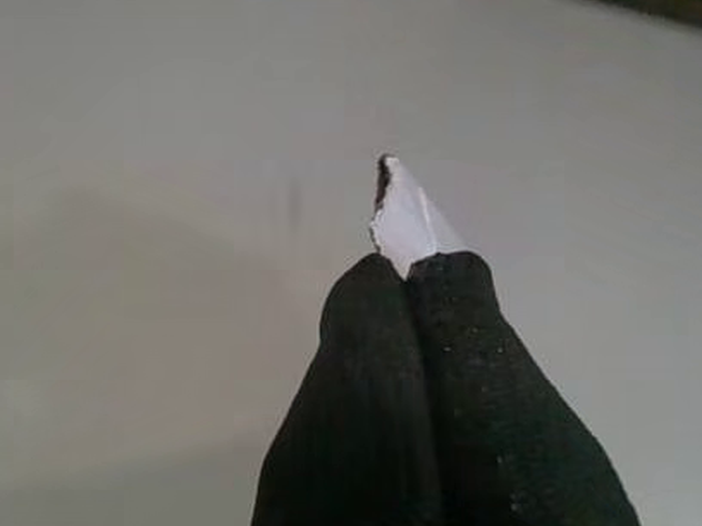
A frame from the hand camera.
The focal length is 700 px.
The distance between the camera and the surface at (362,399) comes out to 6.5 cm.
The distance from the camera to the surface at (534,401) is 6.7 cm.
The surface at (453,428) has a depth from the camera of 6.5 cm.
The distance of the surface at (362,399) from the surface at (422,361) is about 1.1 cm.
Relative to the camera, the surface at (492,403) sits at a depth of 6.6 cm.
The picture puts the surface at (608,499) at a depth of 6.2 cm.
